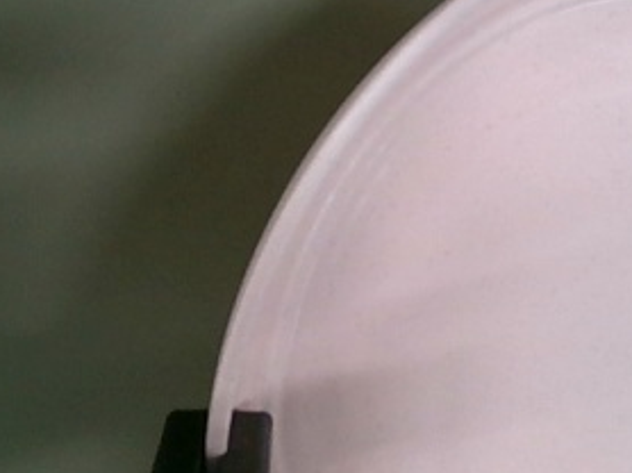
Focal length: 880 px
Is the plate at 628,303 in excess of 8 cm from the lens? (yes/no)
Yes
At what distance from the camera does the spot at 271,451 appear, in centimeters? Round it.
The spot at 271,451 appears at a camera distance of 16 cm.
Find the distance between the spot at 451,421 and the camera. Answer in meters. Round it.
Along the camera's viewing axis, the spot at 451,421 is 0.18 m out.
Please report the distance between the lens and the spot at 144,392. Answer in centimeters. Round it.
The camera sees the spot at 144,392 at a depth of 22 cm.
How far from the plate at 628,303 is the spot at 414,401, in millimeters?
The 3D distance between the spot at 414,401 and the plate at 628,303 comes to 49 mm.
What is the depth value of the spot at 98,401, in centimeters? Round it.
The distance from the camera to the spot at 98,401 is 22 cm.
